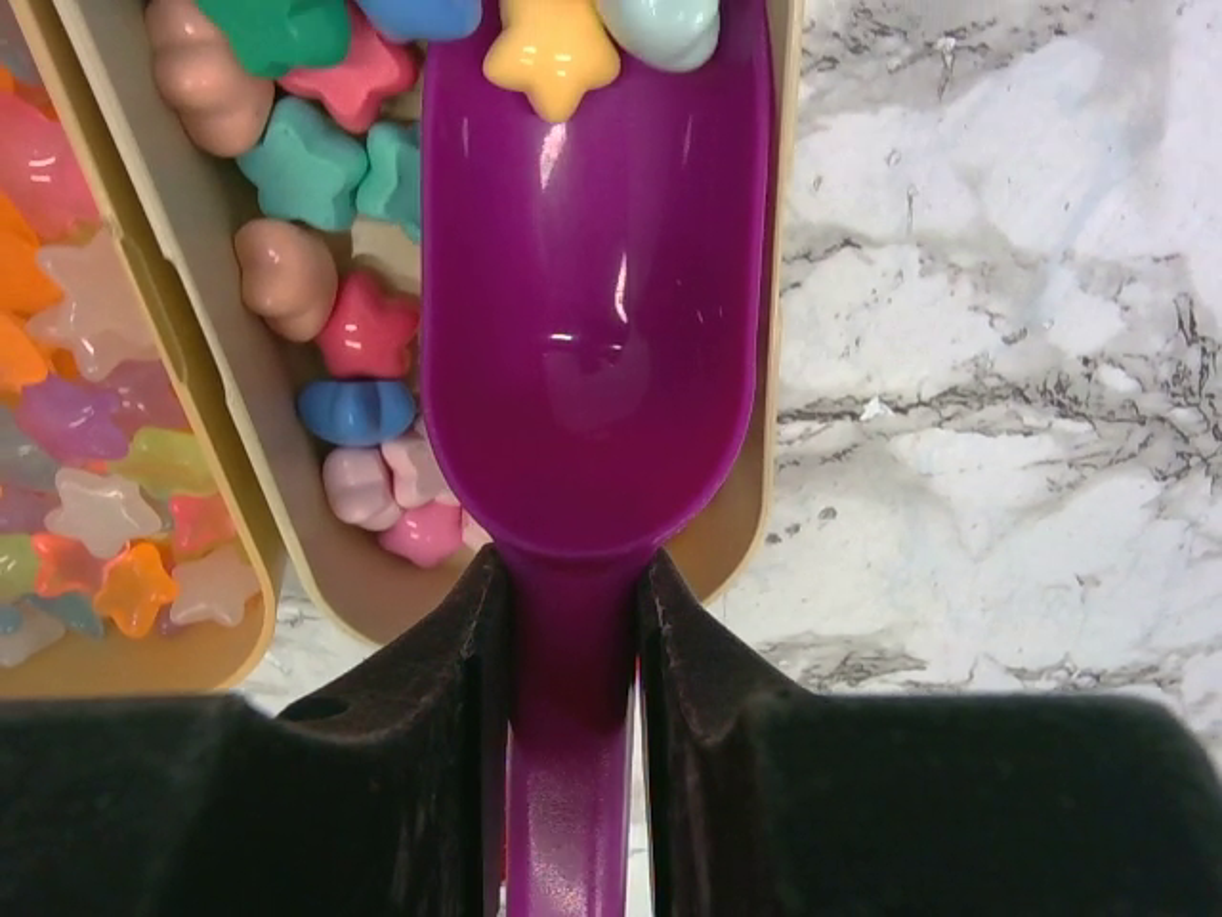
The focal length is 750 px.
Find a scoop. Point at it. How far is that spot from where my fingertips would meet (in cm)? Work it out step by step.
Where the fingertips would meet: at (587, 562), depth ≈ 14.9 cm
Scoop: at (596, 239), depth ≈ 13.5 cm
Forward = object depth - fingertip depth = 13.5 - 14.9 = -1.4 cm
Right of the fingertips ≈ 0.2 cm
Down from the fingertips ≈ -6.0 cm
Straight-line distance = √(forward² + right² + down²) = √((-1.4)² + 0.2² + (-6.0)²) = 6.2 cm
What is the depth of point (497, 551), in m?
0.129
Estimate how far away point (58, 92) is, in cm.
9.9
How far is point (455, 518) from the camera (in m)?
0.184
